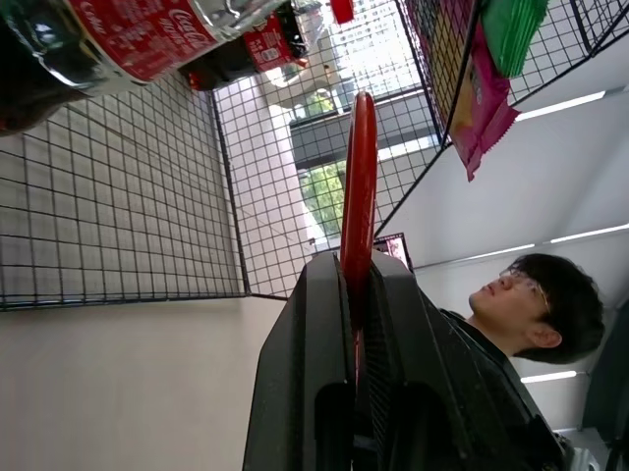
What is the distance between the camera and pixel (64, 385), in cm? 16.1
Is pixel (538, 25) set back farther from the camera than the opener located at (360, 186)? Yes.
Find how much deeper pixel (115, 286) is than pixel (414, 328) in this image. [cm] 13.6
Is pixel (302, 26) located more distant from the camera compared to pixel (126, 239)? Yes.
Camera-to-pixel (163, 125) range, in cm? 28.7
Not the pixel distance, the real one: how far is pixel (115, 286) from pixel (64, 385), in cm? 5.5
